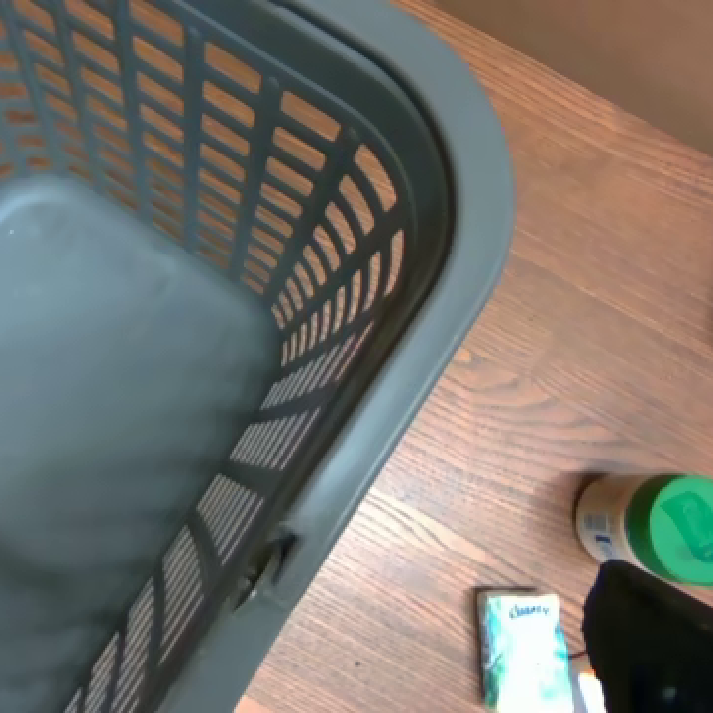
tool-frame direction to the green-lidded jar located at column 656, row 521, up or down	down
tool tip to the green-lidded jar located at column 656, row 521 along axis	0.23 m
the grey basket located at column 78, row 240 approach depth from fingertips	0.36 m
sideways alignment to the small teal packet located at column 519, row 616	right by 0.16 m
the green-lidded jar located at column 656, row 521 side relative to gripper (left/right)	right
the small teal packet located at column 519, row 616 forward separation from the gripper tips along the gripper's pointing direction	0.23 m
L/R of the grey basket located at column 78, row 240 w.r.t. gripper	left
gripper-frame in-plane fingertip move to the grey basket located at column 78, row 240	left by 0.14 m; down by 0.05 m
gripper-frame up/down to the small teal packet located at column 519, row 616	down by 0.27 m
